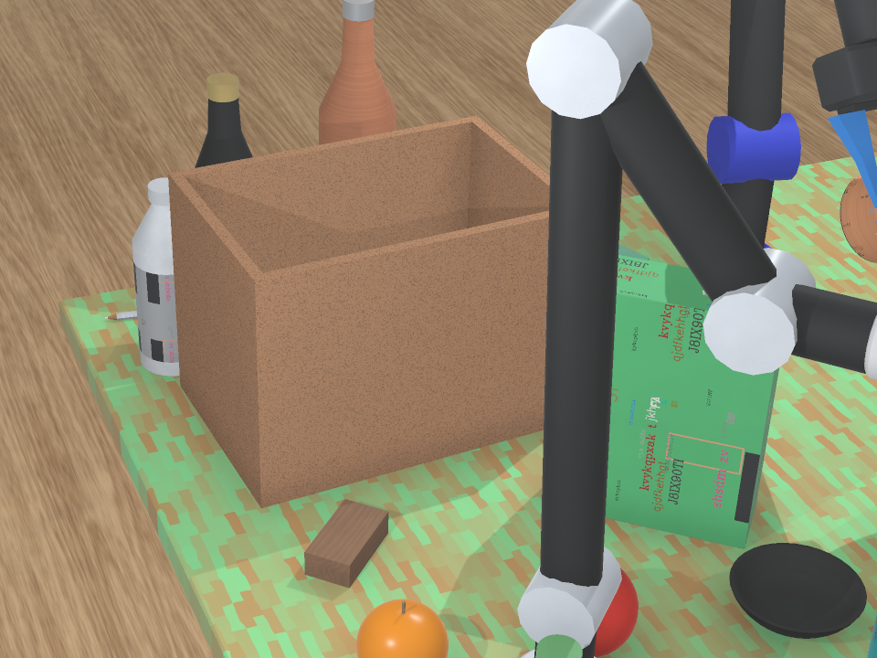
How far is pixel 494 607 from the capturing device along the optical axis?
4.260 feet

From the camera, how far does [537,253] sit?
1395 mm

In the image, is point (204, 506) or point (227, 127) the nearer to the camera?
point (204, 506)

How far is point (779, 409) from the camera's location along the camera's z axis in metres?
1.543

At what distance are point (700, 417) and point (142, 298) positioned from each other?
1.732 feet

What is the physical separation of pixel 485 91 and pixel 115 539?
1.988 m

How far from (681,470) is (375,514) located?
0.251m

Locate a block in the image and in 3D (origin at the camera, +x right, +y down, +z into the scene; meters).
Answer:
(346, 543), at (-0.073, 0.170, 1.322)

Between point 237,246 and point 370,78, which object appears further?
point 370,78

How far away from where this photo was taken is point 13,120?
4136 mm

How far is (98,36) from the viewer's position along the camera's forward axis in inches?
181.52

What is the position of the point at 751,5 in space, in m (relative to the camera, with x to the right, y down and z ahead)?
(0.300, -0.309, 1.595)

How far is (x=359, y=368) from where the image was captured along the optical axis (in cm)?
136.7

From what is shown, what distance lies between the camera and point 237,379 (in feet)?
4.504

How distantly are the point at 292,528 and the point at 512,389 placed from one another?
23.3 centimetres

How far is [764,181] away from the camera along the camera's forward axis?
1.651 meters

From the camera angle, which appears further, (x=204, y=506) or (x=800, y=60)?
(x=800, y=60)

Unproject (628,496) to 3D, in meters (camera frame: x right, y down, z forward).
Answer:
(0.158, 0.139, 1.378)
